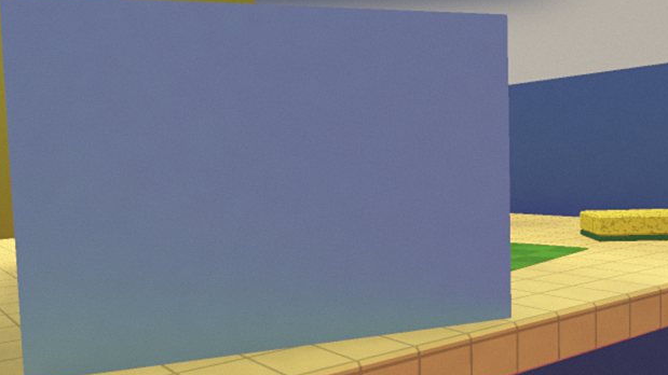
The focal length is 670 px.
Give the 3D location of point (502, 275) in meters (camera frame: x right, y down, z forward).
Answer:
(0.094, 0.050, 0.385)

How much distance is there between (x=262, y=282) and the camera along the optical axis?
327mm

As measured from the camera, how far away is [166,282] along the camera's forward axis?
308 millimetres

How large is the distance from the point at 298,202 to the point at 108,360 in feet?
0.386

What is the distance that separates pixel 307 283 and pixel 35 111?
0.501ft

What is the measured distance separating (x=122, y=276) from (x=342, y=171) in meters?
0.121

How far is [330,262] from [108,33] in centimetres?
15.4

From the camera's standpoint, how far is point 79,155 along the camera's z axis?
0.290 m

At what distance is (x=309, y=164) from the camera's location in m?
0.335

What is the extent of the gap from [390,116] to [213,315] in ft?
0.447

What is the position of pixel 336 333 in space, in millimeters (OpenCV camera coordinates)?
(1, 75, 344)

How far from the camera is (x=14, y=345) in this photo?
345 mm

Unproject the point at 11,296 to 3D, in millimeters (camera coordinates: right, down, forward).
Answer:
(-241, 82, 479)

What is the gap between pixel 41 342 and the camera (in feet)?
0.936

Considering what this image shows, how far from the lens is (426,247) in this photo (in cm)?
36.4

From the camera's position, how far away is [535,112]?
1.065 m

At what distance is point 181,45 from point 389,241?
0.477ft

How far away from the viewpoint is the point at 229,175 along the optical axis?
319mm
